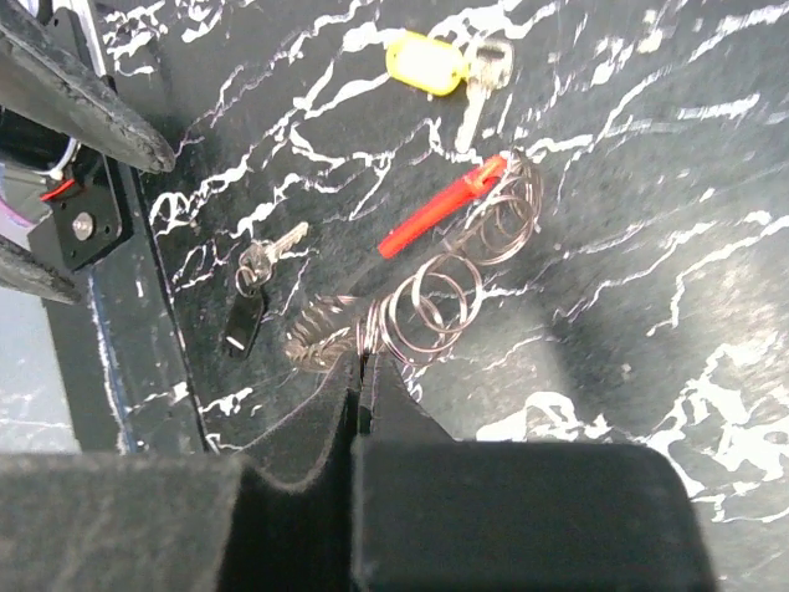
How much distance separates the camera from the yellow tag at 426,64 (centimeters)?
About 26.5 centimeters
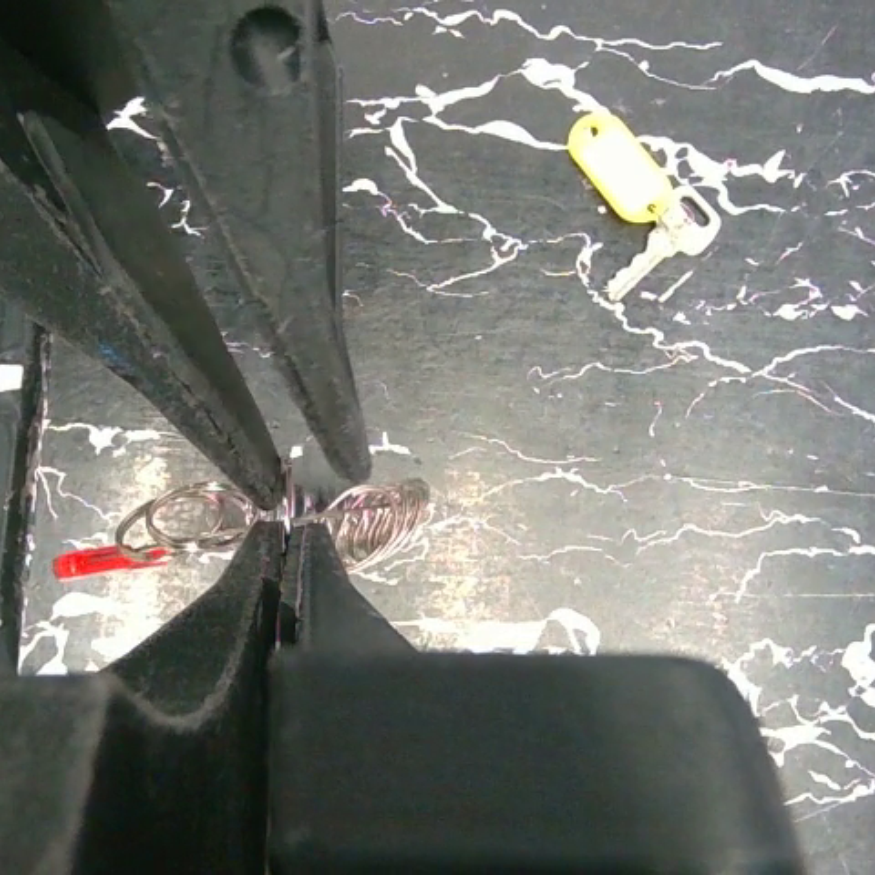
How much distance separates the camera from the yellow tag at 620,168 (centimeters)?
About 29.9 centimeters
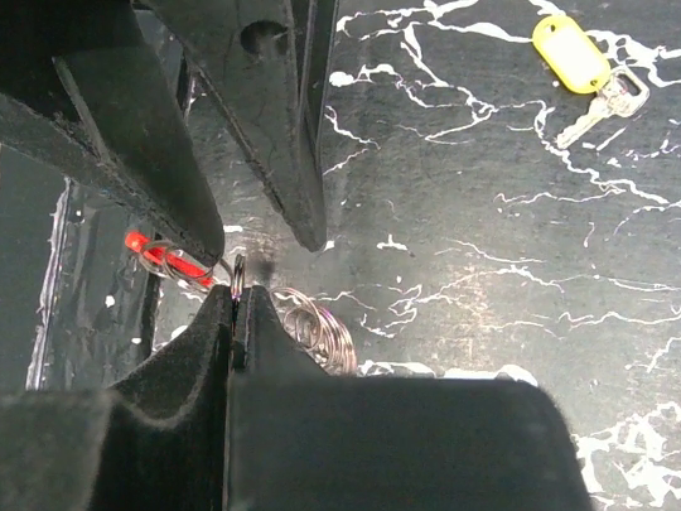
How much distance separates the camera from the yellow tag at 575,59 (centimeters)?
About 28.8 centimeters
